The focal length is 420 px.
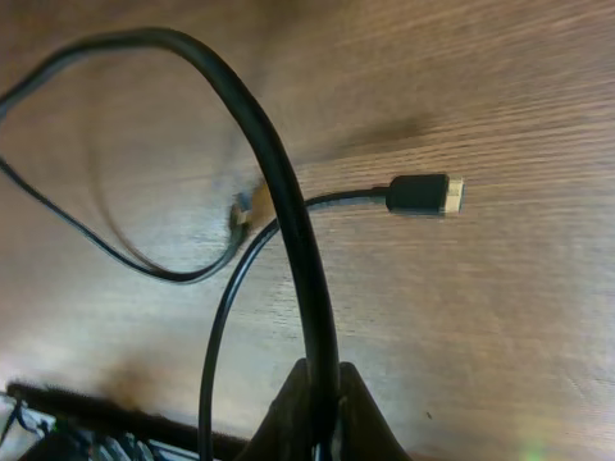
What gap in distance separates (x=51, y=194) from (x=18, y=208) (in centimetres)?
6.0

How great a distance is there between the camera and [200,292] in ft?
0.96

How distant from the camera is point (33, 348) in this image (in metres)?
0.51

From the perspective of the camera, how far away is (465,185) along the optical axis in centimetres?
16.7

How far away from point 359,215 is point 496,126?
73 mm

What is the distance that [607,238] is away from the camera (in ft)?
0.49

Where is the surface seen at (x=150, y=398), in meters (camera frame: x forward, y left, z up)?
(0.425, 0.157, -0.169)

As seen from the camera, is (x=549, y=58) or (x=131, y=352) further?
(x=131, y=352)

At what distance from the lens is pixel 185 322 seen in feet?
1.05

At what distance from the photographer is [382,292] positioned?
8.50 inches

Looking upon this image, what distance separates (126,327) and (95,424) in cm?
19.2

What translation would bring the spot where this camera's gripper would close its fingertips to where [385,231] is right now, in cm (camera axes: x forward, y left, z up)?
(10.2, -3.2, 3.4)

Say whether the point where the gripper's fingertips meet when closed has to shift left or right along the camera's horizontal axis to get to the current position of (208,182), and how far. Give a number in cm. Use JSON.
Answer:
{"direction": "left", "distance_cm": 6.0}

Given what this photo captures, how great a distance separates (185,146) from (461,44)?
15.1 centimetres

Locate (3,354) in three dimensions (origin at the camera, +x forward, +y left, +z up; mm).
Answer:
(575, 405, -165)

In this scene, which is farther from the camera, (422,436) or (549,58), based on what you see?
(422,436)

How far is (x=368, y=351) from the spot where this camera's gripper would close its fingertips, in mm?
156

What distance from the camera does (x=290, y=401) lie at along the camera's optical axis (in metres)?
0.07

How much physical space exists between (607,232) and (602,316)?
0.04 m

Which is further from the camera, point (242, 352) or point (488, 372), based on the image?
point (242, 352)

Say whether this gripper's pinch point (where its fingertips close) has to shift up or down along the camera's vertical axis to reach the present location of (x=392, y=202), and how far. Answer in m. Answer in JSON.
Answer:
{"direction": "up", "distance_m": 0.046}

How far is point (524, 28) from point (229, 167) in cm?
14.8

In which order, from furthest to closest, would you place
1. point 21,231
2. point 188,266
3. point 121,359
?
point 121,359
point 21,231
point 188,266

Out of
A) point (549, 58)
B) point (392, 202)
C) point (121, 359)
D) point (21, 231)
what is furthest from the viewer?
point (121, 359)

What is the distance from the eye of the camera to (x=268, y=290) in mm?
257

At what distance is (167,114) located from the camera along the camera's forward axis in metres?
0.23

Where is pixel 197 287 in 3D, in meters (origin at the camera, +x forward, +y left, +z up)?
(0.291, 0.075, -0.039)
